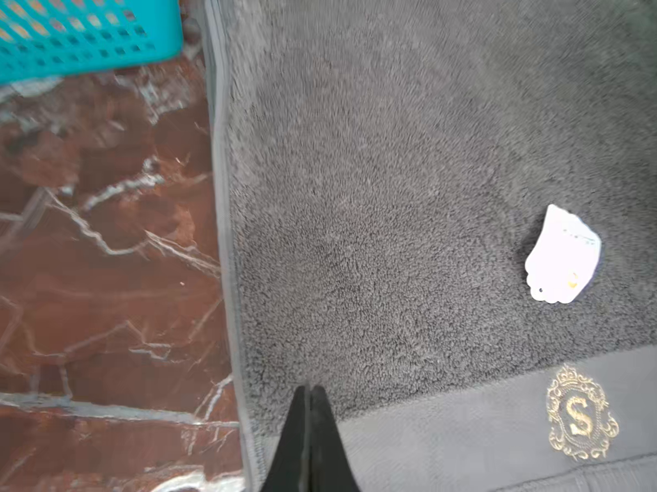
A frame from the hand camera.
point column 30, row 276 z-depth ... 17 centimetres
point column 265, row 102 observed depth ... 21 centimetres
point column 473, row 203 z distance from camera ... 21 centimetres
point column 421, row 50 z distance from camera ... 24 centimetres
range to point column 338, row 234 ... 20 centimetres
